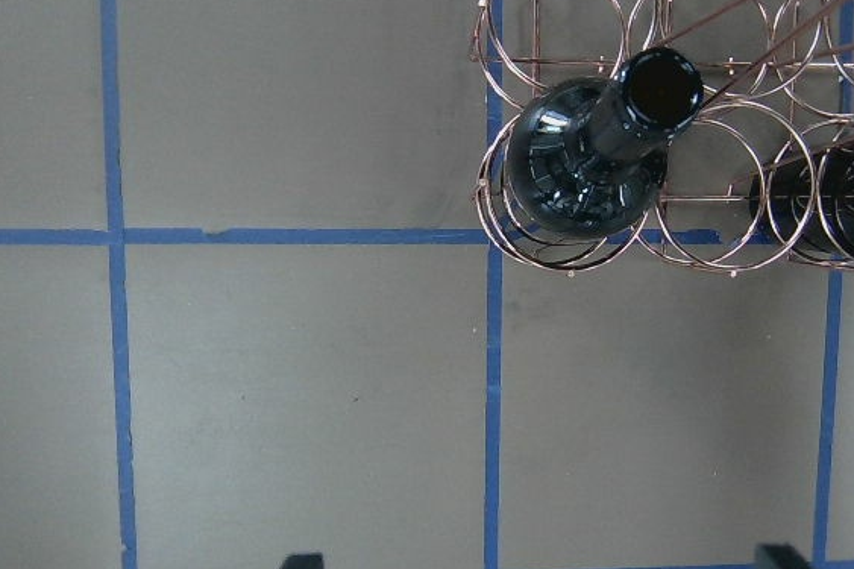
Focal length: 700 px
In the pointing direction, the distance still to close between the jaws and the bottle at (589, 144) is 119 mm.
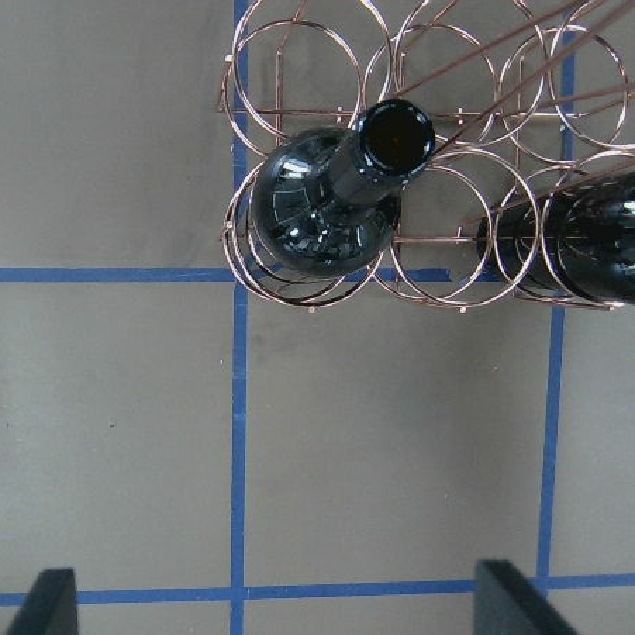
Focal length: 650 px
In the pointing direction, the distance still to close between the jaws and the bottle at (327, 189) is 119 mm.
